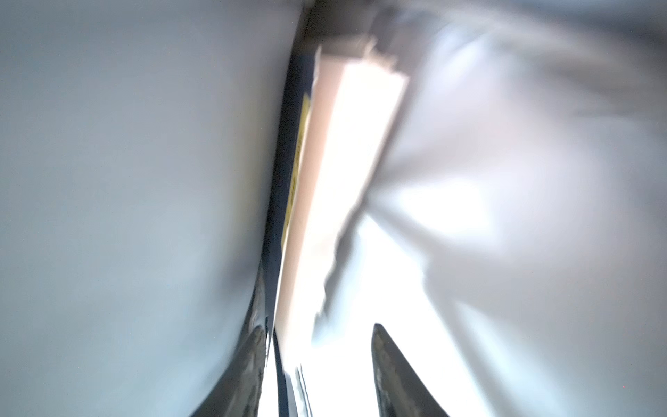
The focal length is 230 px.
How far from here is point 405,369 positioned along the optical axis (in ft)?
0.229

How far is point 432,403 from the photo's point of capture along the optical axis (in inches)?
2.36

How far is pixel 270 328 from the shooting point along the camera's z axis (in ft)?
0.500

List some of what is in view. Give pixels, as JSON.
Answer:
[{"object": "dark-blue cover", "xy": [288, 180]}]

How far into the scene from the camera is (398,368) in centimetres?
7.1
